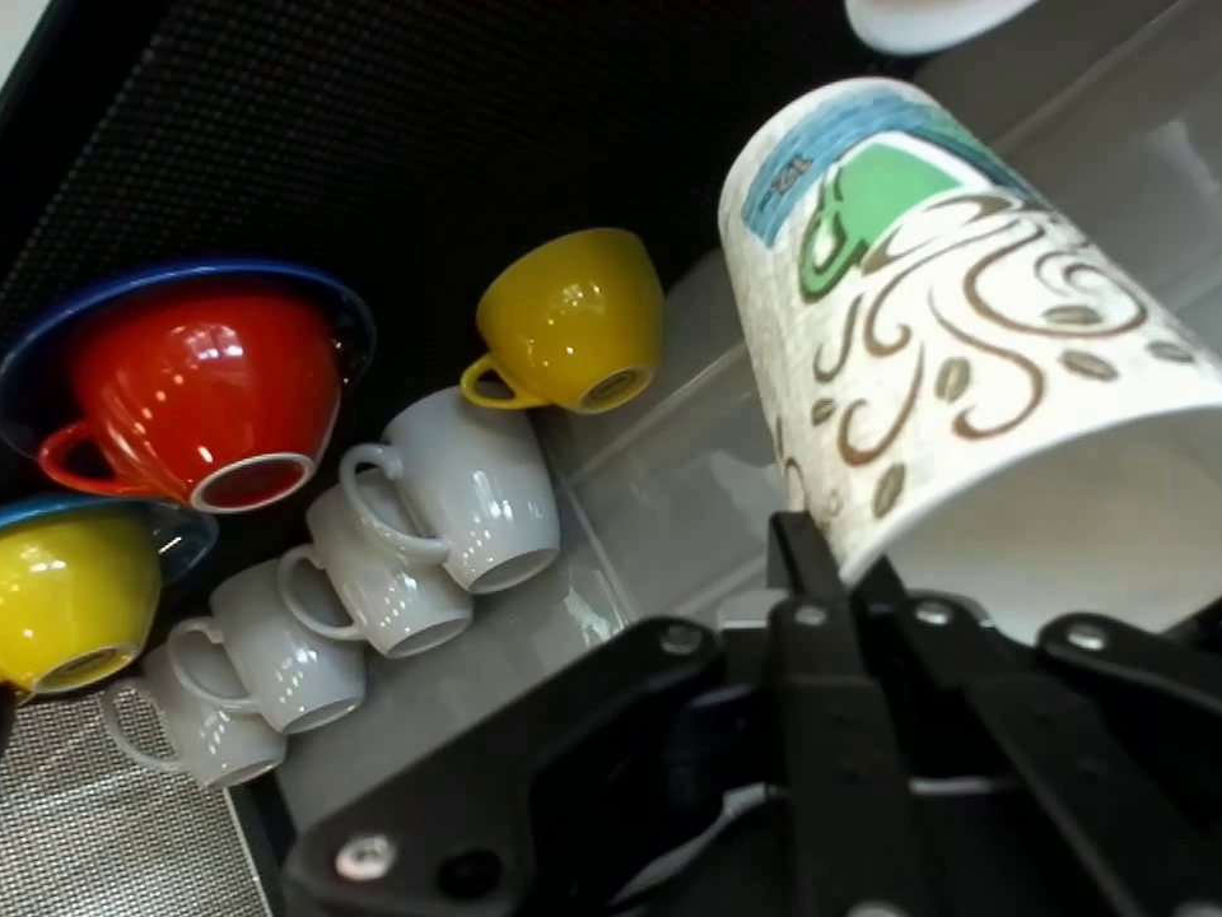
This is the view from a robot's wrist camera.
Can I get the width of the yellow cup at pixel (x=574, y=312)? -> Approximately 8.9 centimeters.
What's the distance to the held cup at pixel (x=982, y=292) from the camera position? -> It's 15.2 centimeters away.
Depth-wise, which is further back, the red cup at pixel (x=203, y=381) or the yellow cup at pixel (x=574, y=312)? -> The more distant is the yellow cup.
